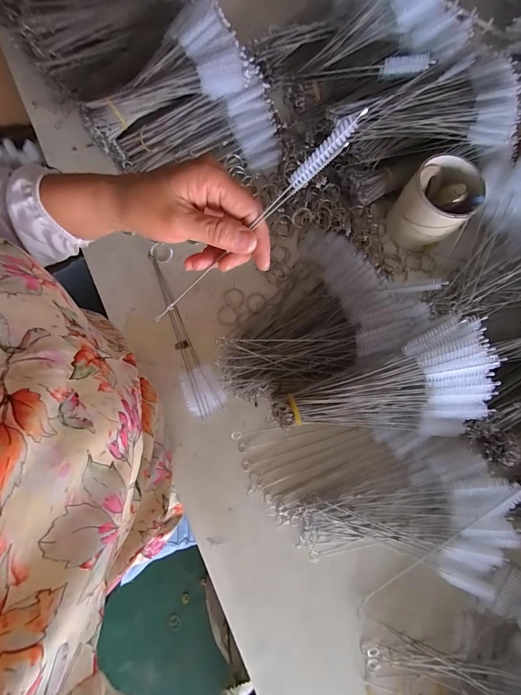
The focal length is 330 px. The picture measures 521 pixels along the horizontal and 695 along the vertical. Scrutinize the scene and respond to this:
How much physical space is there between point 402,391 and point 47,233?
1.156 ft

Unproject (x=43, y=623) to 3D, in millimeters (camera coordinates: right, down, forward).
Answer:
(-96, 122, 148)

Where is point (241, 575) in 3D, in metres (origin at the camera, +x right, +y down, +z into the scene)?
(-0.020, 0.238, 0.349)

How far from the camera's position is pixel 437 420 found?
0.353 m

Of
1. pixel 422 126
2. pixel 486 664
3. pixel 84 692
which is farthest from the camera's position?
pixel 422 126

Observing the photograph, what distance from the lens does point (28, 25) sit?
0.407 m

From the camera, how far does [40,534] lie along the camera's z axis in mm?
170

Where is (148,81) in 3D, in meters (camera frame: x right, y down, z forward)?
(-0.136, -0.321, 0.404)

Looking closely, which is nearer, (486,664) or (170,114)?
(486,664)

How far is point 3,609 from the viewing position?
0.146m

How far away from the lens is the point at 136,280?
1.317ft

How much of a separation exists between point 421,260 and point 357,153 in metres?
0.160

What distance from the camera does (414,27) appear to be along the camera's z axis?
1.312 ft

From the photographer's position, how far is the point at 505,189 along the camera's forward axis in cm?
38.8

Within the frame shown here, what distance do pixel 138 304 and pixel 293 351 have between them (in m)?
0.193

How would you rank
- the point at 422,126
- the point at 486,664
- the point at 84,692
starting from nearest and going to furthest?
the point at 84,692 < the point at 486,664 < the point at 422,126

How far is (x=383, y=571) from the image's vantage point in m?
0.357

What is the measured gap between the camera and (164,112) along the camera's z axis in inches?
16.33

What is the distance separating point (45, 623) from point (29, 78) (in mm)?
579

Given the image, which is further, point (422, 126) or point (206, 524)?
point (422, 126)

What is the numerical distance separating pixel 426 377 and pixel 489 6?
0.642m

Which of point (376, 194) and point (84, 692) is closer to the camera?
point (84, 692)

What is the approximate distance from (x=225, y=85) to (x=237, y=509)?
500 mm
